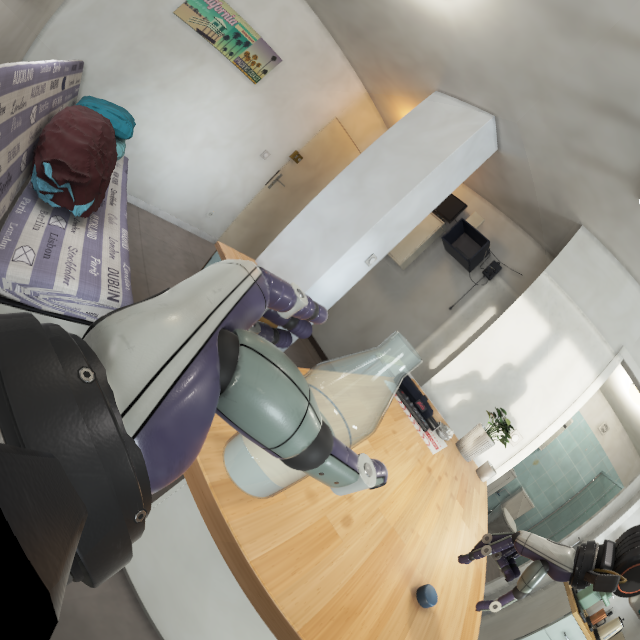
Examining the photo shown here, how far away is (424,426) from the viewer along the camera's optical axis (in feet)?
2.843

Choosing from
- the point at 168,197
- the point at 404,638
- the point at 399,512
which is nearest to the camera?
the point at 404,638

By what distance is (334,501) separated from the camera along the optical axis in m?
0.334

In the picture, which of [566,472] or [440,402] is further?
[566,472]

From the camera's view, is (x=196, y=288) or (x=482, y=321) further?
(x=482, y=321)

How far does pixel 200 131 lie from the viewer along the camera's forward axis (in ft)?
7.026

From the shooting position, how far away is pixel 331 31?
1.792 metres

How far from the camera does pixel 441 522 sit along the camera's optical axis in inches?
19.06

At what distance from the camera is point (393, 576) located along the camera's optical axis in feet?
0.910

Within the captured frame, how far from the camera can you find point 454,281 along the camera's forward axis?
264.6 cm

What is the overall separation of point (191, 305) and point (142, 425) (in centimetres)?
3.8

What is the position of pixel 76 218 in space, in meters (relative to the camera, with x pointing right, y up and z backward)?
(-1.137, 0.474, -0.967)

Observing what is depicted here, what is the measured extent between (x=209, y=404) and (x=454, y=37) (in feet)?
6.973

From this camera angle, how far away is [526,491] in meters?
2.933

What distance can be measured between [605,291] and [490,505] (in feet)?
11.513

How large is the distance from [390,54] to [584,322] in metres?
2.495

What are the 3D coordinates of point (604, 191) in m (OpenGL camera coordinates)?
(1.682, 0.760, -1.007)

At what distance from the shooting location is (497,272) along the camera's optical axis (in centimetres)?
239.8

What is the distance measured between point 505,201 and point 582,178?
1178 mm

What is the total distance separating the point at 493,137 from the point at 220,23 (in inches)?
92.80

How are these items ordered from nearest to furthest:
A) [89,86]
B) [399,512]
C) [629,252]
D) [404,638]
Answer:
1. [404,638]
2. [399,512]
3. [629,252]
4. [89,86]

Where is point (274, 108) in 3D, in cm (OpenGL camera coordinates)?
(-44.7, 207.9, -231.8)

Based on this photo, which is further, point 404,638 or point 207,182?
point 207,182
